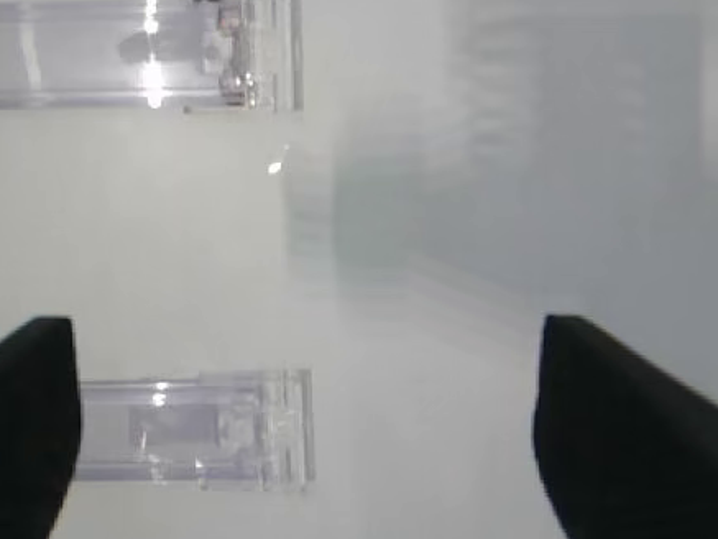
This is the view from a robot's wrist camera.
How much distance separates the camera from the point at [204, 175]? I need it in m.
0.258m from the camera.
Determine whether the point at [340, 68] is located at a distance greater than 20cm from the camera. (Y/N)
Y
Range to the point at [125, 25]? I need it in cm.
About 24.8cm.
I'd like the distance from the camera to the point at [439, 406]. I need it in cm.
Roughly 27.5cm.
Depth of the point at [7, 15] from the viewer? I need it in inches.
Depth: 9.7in.
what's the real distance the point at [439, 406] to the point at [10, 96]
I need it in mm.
roughly 175mm
